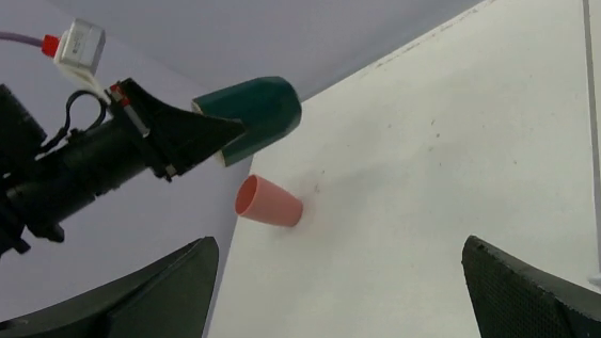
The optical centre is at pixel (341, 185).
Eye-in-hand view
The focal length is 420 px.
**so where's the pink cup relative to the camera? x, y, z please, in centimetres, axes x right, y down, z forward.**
[-13.3, 2.6, 71.3]

